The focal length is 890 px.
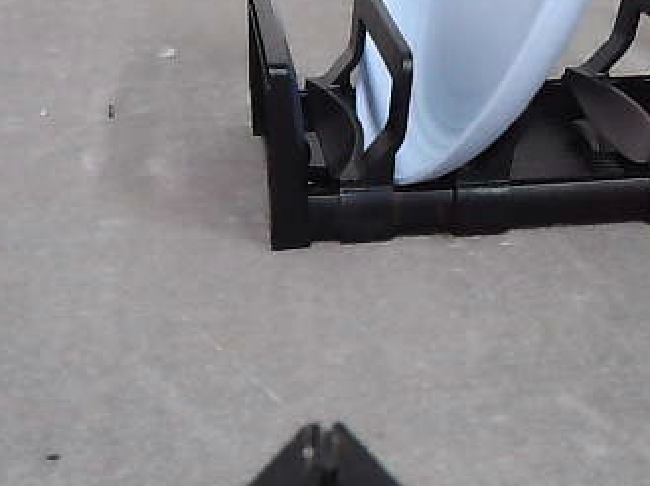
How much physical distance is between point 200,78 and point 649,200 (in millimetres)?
254

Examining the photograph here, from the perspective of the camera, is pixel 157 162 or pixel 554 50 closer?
pixel 554 50

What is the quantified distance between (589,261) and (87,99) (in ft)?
0.901

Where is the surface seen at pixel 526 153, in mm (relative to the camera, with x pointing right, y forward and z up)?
(98, 437, 44)

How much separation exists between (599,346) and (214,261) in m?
0.152

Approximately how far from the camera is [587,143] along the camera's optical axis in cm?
43.6

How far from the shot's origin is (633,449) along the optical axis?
0.282 metres

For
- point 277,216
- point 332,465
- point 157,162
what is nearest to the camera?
point 332,465

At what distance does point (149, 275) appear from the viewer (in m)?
0.352

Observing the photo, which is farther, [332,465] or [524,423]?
[524,423]

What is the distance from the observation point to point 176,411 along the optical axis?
0.290 meters

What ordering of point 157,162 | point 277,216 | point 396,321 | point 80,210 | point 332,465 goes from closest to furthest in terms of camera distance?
1. point 332,465
2. point 396,321
3. point 277,216
4. point 80,210
5. point 157,162

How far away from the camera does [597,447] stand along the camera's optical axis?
28.2cm

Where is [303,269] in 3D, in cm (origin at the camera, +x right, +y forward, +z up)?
(-0.9, 35.8, -1.1)

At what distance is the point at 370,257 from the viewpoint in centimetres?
36.7

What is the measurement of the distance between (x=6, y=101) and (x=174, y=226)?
15.7cm

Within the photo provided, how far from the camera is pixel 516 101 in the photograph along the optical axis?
31.7 cm

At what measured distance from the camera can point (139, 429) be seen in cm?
28.3

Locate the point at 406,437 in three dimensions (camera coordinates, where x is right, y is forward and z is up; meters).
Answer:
(0.026, 0.283, -0.062)

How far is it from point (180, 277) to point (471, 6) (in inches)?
6.99

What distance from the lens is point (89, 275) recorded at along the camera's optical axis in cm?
35.1

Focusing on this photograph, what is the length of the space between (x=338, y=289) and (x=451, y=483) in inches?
4.01

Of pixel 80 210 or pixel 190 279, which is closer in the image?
pixel 190 279
